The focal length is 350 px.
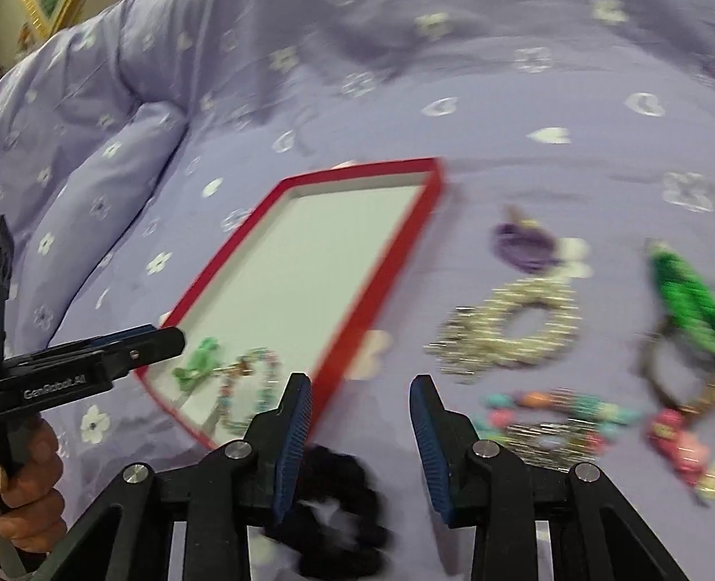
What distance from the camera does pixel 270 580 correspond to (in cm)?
12.4

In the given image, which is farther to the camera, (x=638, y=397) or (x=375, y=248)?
(x=375, y=248)

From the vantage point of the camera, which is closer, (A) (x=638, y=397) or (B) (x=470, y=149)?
(A) (x=638, y=397)

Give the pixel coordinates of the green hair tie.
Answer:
[198,358]

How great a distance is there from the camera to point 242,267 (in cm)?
36.6

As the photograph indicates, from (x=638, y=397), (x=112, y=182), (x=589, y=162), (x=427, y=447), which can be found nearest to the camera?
(x=427, y=447)

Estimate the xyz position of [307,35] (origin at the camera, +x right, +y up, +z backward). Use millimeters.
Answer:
(-77, 390, -430)

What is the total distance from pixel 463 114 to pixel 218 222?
33.9 centimetres

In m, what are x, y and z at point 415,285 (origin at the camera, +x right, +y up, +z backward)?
(0.041, 0.003, -0.245)

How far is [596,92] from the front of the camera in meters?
0.274

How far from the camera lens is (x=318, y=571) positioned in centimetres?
12.5

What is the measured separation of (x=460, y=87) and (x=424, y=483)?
1.364ft

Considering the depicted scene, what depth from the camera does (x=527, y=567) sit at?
0.137 ft

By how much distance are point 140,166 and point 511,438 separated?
781mm

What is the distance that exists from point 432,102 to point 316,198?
185mm

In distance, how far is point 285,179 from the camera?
0.412 meters

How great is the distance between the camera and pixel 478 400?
17.3 centimetres

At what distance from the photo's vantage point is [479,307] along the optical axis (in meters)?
0.210
